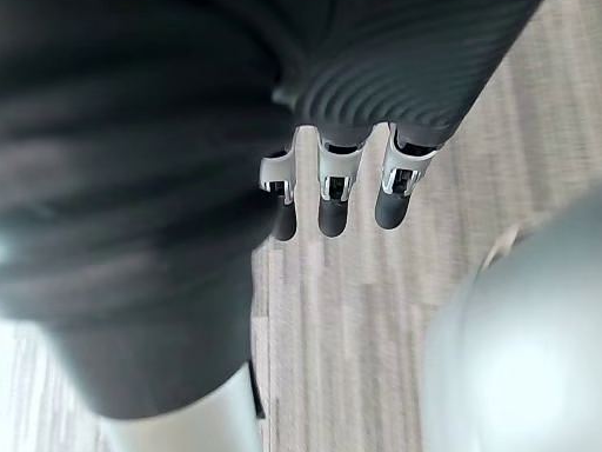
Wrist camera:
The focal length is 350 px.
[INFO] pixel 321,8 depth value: 56 millimeters
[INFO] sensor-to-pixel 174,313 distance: 57 millimeters
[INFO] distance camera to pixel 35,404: 1280 millimeters
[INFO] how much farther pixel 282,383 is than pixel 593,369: 602 millimeters
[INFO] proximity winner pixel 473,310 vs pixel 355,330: Pixel 473,310
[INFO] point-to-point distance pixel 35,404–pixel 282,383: 1147 millimeters
